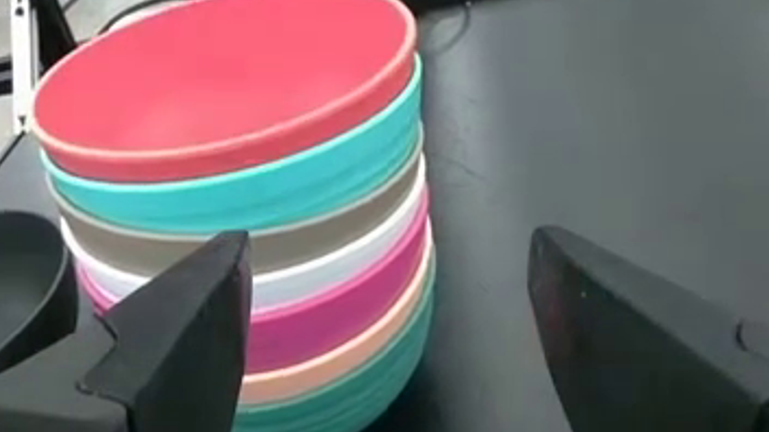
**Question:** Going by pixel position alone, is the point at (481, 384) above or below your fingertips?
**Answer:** below

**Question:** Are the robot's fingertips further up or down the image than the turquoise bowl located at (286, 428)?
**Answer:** up

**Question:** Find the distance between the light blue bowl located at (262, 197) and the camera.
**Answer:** ~0.221 m

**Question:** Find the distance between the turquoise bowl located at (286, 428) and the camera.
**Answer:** ~0.271 m

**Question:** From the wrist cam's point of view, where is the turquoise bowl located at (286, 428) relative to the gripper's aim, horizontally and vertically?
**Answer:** left by 0.025 m, down by 0.146 m

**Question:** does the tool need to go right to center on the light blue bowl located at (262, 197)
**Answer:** no

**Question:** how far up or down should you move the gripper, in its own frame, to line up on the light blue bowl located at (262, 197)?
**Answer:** down by 0.040 m

